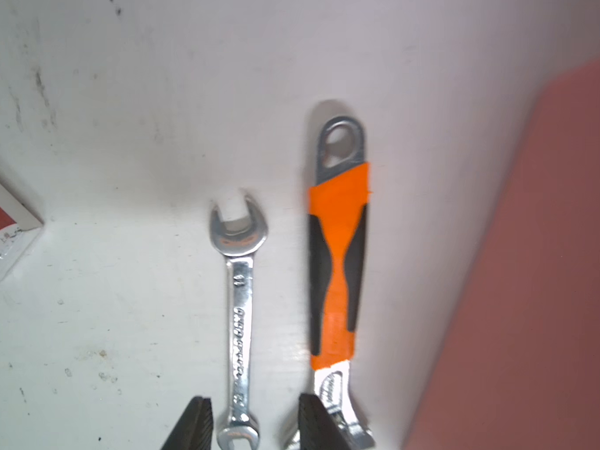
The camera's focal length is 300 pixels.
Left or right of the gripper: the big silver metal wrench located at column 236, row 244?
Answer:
left
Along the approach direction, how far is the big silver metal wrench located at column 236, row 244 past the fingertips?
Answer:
0.077 m
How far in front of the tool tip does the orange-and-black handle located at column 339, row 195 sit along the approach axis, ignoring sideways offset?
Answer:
0.067 m
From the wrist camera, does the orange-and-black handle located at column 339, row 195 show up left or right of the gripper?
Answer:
right
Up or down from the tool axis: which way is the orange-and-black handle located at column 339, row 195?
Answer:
up
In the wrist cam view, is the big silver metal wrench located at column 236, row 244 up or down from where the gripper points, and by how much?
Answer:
up by 0.016 m
